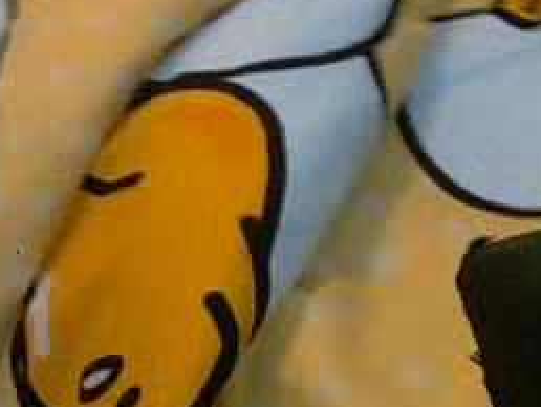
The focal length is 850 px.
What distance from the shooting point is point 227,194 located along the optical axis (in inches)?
9.92

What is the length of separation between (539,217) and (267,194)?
0.315 ft

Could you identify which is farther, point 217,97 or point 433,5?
point 433,5

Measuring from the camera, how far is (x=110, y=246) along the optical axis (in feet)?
0.852

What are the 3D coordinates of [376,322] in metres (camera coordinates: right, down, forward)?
(0.029, 0.034, 0.253)

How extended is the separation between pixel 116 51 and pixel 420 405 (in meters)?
0.154

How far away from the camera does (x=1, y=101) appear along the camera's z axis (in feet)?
0.981

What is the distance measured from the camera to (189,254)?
23.9 centimetres

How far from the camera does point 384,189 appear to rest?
303 mm

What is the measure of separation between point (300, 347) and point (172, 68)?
0.112 meters

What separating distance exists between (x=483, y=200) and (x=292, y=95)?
73 millimetres

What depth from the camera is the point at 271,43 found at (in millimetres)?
301

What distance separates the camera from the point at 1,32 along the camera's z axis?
0.344 meters

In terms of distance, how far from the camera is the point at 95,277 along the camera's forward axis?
256 millimetres

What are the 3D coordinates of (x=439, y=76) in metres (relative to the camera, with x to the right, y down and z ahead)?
(0.064, -0.050, 0.347)

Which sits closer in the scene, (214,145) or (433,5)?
(214,145)

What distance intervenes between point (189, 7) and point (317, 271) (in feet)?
0.364

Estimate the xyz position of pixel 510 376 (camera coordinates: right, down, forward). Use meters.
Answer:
(0.025, 0.019, 0.099)

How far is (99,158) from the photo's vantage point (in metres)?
0.287

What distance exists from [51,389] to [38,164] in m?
0.076
